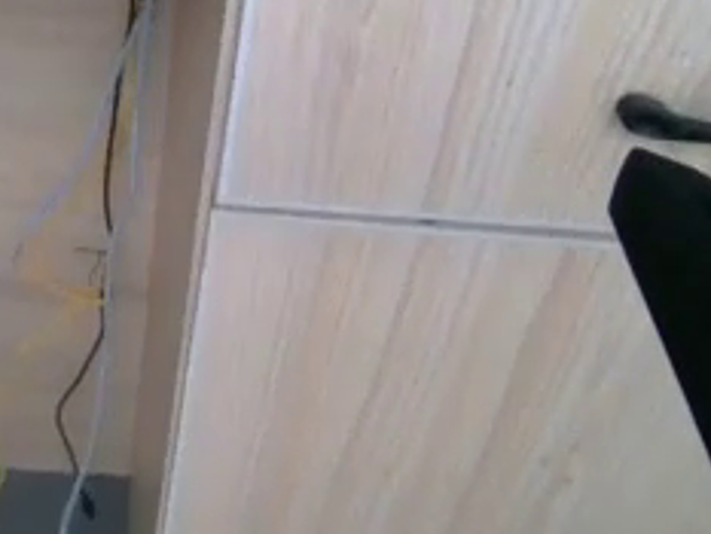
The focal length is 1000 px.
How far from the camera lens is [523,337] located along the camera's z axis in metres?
0.549

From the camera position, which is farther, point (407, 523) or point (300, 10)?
point (407, 523)

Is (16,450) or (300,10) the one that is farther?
(16,450)

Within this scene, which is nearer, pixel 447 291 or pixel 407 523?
pixel 447 291

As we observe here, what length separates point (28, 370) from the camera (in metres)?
1.123

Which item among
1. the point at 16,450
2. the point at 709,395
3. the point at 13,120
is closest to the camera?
the point at 709,395

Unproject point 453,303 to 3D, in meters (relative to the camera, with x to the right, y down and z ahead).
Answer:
(0.046, 0.019, 0.526)

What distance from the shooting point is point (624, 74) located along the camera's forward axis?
0.445 metres

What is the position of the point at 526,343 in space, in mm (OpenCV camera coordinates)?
(85, 40, 553)

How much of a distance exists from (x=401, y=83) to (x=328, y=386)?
0.190 meters

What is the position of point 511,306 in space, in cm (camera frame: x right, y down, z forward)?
(7.5, 2.0, 53.3)

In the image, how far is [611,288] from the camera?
20.97 inches

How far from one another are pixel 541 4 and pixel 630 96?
6.2cm

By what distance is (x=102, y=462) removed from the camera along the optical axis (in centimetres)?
122.4

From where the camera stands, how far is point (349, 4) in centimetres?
40.3

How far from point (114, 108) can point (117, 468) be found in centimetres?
52.3

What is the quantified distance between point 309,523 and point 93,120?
474 millimetres

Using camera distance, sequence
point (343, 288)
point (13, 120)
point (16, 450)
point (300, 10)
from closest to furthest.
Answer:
point (300, 10)
point (343, 288)
point (13, 120)
point (16, 450)

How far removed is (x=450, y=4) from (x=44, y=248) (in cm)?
70.6

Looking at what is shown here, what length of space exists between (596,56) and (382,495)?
0.296 meters

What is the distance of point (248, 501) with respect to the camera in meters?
0.593

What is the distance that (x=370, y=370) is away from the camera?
1.806 ft

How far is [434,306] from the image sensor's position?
0.526 meters
